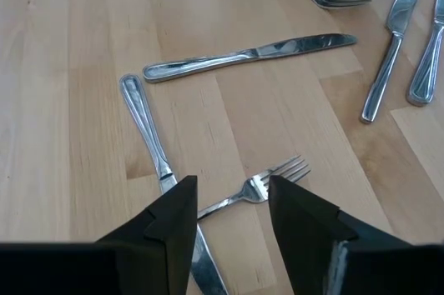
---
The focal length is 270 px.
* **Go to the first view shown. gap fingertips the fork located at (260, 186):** 108 mm
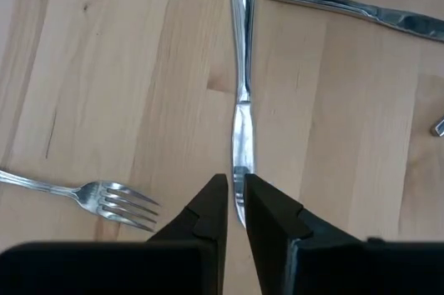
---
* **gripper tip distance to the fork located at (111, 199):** 138 mm
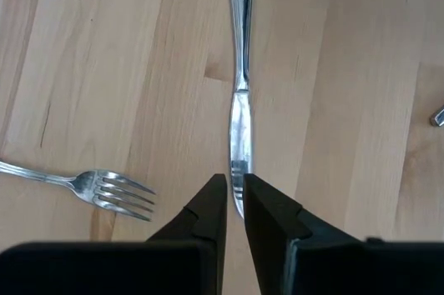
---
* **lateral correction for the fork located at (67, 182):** left
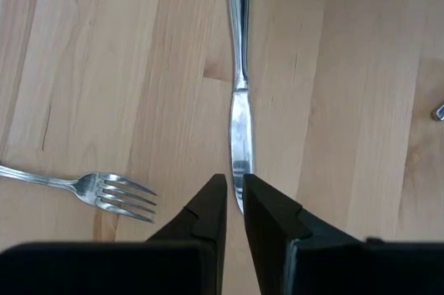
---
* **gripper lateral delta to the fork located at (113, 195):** left 85 mm
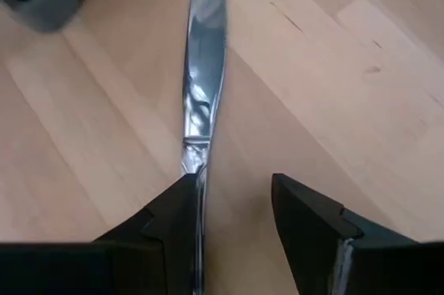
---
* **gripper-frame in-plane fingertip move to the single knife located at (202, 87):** left 13 mm / up 38 mm
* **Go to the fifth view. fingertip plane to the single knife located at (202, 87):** 22 mm
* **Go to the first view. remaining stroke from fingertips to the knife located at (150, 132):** 126 mm
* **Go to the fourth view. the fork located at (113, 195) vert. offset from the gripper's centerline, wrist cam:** down 56 mm
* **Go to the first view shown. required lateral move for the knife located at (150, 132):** left
